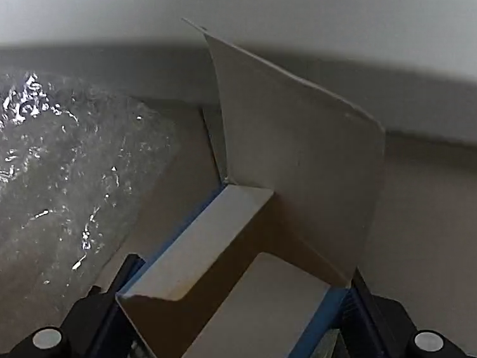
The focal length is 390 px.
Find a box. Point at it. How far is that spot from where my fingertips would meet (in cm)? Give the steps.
Where the fingertips would meet: at (245, 275), depth: about 12.9 cm
Box: at (238, 304), depth: about 8.2 cm
Forward = object depth - fingertip depth = 8.2 - 12.9 = -4.7 cm
Right of the fingertips: about -0.2 cm
Down from the fingertips: about -0.6 cm
Straight-line distance = sqrt(forward^2 + right^2 + down^2) = sqrt((-4.7)^2 + (-0.2)^2 + (-0.6)^2) = 4.7 cm
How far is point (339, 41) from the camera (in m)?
0.150
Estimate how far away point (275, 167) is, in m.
0.090
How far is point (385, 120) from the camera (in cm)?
16.3
